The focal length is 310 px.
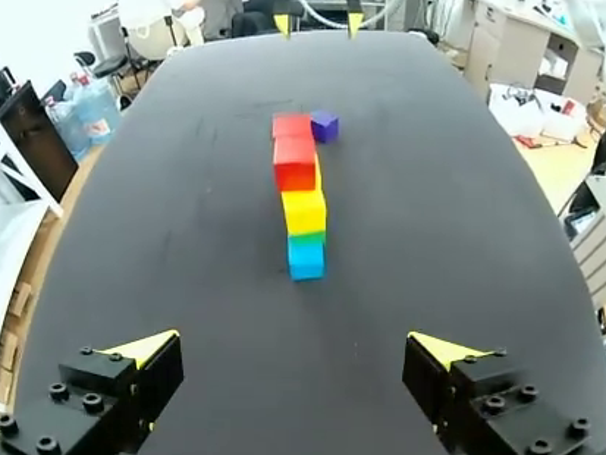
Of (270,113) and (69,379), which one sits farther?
(270,113)

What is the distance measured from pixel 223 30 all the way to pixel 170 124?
268.4cm

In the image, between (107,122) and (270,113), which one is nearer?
(270,113)

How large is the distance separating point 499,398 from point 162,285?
0.992 ft

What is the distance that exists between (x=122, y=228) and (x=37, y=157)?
61.80 inches

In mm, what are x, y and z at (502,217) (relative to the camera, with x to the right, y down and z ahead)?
(243, -11, 321)

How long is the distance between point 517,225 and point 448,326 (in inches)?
6.67

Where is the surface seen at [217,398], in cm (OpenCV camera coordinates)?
(-7.0, 14.4, 22.5)

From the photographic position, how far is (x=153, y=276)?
29.6 cm

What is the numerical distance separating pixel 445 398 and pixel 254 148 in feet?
1.25

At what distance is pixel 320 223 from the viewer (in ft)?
0.78

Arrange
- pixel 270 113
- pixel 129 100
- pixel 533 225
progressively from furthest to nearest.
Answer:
1. pixel 129 100
2. pixel 270 113
3. pixel 533 225

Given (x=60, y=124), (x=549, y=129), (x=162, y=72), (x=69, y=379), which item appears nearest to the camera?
(x=69, y=379)

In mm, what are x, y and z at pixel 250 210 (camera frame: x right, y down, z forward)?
(-59, -19, 343)

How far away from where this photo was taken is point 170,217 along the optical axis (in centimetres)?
34.3

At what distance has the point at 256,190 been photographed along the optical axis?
362 millimetres

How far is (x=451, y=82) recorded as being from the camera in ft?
1.68

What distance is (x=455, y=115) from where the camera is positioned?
44.6 cm

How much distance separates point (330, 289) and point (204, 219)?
163 millimetres

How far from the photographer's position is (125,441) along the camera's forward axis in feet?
0.20

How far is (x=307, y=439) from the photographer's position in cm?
20.3

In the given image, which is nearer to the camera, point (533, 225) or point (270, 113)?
point (533, 225)

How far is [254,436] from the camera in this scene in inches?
8.07
